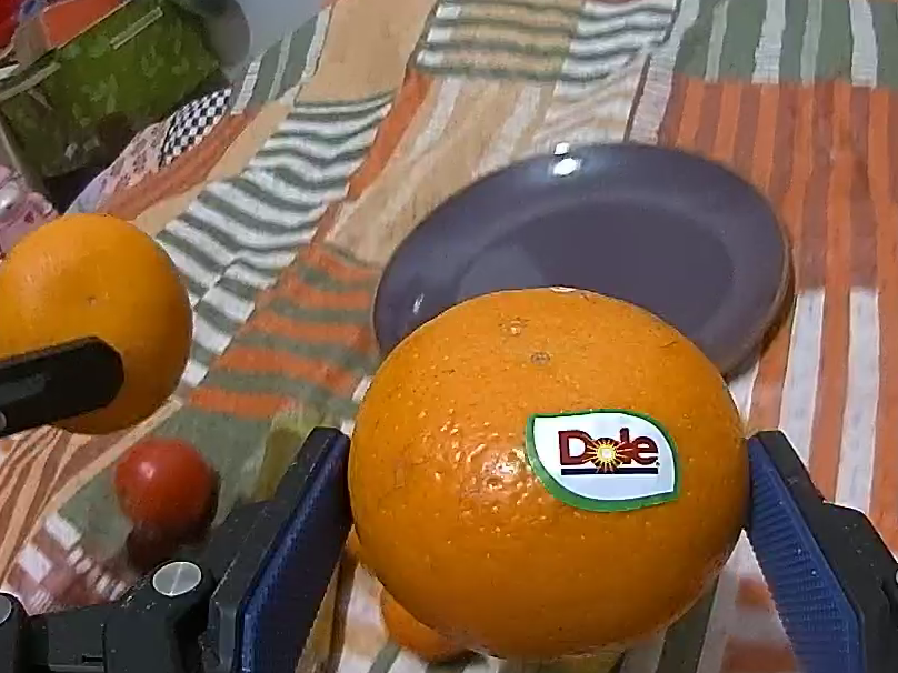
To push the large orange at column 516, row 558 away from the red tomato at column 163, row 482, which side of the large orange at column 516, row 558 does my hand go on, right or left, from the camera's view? left
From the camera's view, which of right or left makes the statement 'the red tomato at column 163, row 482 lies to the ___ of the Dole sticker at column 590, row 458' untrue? right
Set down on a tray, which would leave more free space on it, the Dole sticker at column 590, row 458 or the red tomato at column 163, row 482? the Dole sticker
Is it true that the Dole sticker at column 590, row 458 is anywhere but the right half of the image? no
